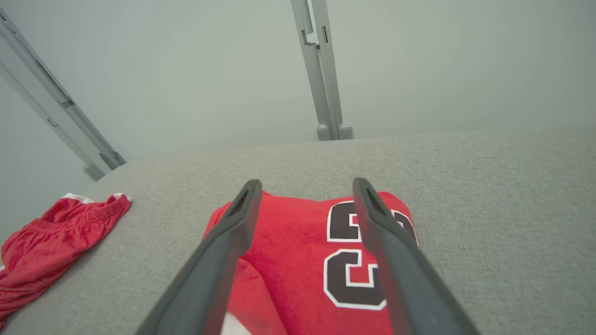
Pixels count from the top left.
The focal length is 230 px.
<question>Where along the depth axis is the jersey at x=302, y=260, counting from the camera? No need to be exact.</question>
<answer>about 0.19 metres</answer>
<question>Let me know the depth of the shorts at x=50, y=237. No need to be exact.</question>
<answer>about 0.33 metres</answer>
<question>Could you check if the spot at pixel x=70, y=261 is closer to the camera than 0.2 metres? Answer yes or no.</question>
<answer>no</answer>
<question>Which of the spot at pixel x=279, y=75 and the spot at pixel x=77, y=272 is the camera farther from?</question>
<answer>the spot at pixel x=279, y=75</answer>
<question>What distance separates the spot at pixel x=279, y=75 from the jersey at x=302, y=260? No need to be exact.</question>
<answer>about 0.57 metres</answer>
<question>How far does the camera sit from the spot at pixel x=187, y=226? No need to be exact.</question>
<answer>about 0.31 metres</answer>
